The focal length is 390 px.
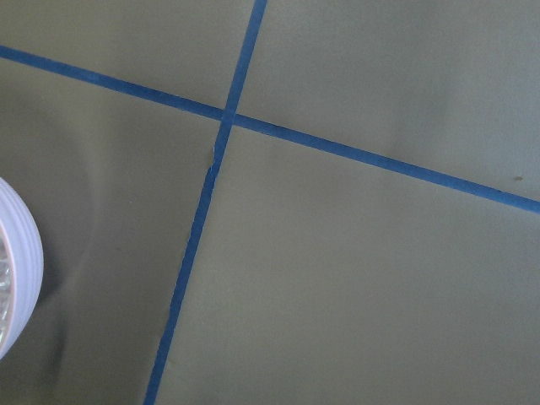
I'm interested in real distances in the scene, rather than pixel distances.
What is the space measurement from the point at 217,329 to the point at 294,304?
74 millimetres

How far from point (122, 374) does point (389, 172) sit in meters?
0.302

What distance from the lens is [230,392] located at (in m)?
0.358

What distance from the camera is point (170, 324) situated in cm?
35.3

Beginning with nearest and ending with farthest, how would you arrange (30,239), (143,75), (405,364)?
1. (30,239)
2. (143,75)
3. (405,364)

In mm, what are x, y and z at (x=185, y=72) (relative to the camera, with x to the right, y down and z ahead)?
(-74, -111, 334)

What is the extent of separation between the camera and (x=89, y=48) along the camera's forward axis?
332 millimetres

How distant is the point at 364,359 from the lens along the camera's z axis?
35.6 cm

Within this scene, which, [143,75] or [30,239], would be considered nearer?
[30,239]

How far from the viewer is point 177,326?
1.159 feet

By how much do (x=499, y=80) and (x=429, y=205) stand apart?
0.402 feet

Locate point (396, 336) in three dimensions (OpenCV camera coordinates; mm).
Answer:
(114, 123, 355)

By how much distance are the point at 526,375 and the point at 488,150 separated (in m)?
0.211

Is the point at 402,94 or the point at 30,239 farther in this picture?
the point at 402,94

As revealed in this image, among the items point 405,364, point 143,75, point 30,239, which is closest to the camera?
point 30,239

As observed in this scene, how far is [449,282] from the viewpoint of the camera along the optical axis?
35.1cm

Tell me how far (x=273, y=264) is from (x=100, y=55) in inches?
9.24

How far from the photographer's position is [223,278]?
0.350 metres

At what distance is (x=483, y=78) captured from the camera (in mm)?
335

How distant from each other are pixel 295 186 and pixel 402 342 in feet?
0.566

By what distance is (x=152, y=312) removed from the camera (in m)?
0.352

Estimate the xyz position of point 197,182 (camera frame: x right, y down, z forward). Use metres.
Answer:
(-0.065, -0.016, 0.342)
